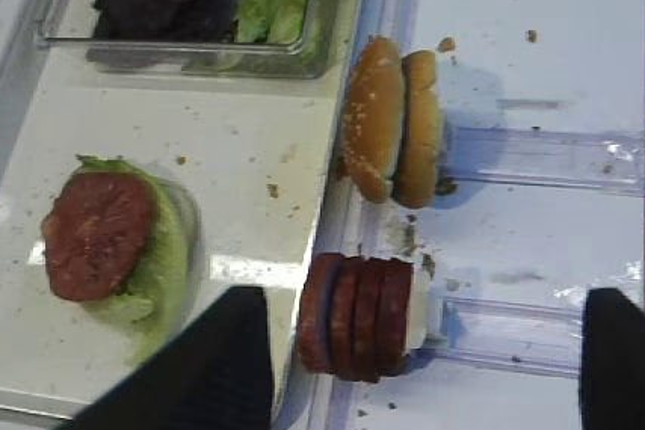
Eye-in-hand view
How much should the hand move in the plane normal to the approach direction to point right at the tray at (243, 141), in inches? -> left 4.7 / down 4.2
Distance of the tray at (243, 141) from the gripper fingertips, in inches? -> 15.5
